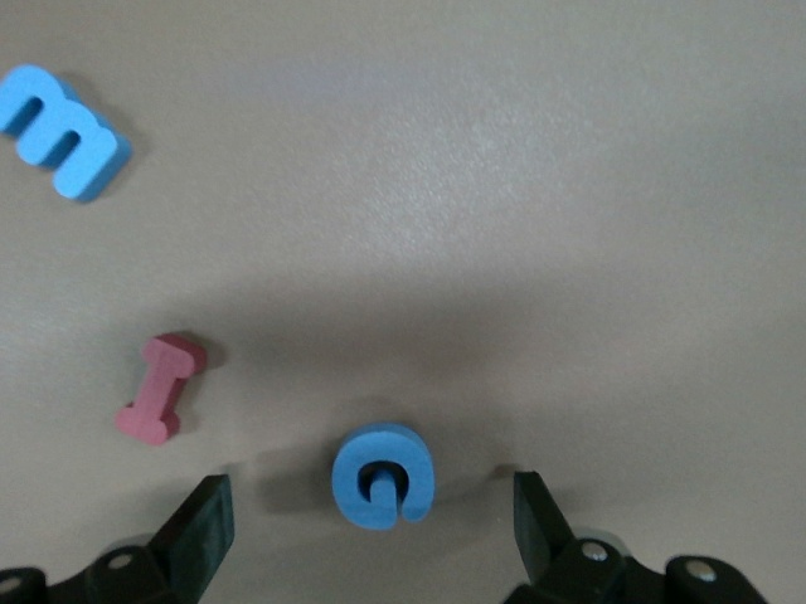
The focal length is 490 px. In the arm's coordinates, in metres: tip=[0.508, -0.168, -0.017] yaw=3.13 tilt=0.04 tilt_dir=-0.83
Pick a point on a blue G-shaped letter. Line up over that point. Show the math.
Blue G-shaped letter: at (382, 475)
Where the gripper would land: (373, 481)
Error right in the picture ~ 0.004 m
Error up in the picture ~ 0.008 m
Picture right, in the arm's axes = (cos(yaw), sin(yaw)) = (cos(3.13), sin(3.13)) = (-1.000, 0.012)
Picture up, in the arm's axes = (-sin(yaw), cos(yaw)) = (-0.012, -1.000)
Move = error right * picture right + error up * picture up = 0.004 * (-1.000, 0.012) + 0.008 * (-0.012, -1.000) = (-0.004, -0.008) m
Goal = tip + move = (0.508, -0.168) + (-0.004, -0.008) = (0.504, -0.176) m
Length of the move = sqrt((-0.004)**2 + (-0.008)**2) = 0.009 m
Lined up before moving (within 0.02 m)? 0.009 < 0.02, so yes
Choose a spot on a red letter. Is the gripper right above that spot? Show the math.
Red letter: at (160, 389)
Where the gripper would land: (373, 481)
Error right in the picture ~ -0.061 m
Error up in the picture ~ 0.037 m
Picture right, in the arm's axes = (cos(yaw), sin(yaw)) = (cos(3.13), sin(3.13)) = (-1.000, 0.012)
Picture up, in the arm's axes = (-sin(yaw), cos(yaw)) = (-0.012, -1.000)
Move = error right * picture right + error up * picture up = -0.061 * (-1.000, 0.012) + 0.037 * (-0.012, -1.000) = (0.061, -0.038) m
Goal = tip + move = (0.508, -0.168) + (0.061, -0.038) = (0.569, -0.206) m
Length of the move = sqrt(0.061**2 + (-0.038)**2) = 0.072 m
Lined up (within 0.02 m)? 0.072 >= 0.02, so no
